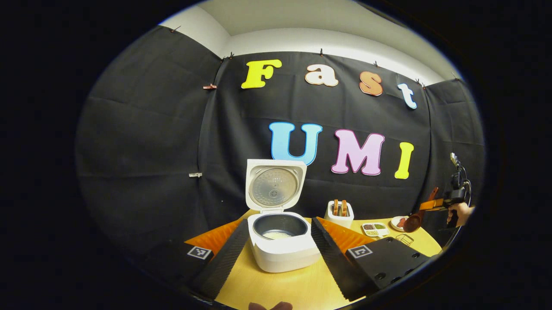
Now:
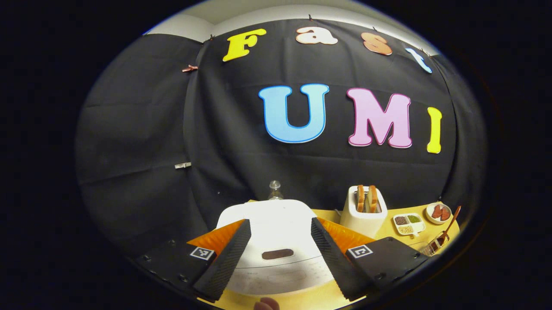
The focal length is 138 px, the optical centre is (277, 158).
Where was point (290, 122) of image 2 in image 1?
[290, 152]
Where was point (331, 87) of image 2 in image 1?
[324, 127]
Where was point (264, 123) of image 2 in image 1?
[270, 151]
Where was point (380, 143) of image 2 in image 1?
[355, 171]
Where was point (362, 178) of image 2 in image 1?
[339, 195]
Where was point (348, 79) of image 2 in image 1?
[338, 120]
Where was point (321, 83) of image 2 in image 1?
[317, 123]
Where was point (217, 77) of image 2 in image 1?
[234, 102]
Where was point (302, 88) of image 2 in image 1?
[303, 127]
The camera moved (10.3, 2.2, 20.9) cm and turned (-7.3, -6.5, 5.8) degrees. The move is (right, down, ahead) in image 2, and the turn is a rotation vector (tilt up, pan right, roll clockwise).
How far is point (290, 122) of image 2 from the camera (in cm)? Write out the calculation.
Same point in image 1: (290, 152)
Lens distortion: too large to triangulate
Depth by eye ≈ 59.4 cm
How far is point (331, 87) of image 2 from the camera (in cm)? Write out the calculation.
Same point in image 1: (324, 127)
Lens distortion: too large to triangulate
Depth by eye ≈ 50.4 cm
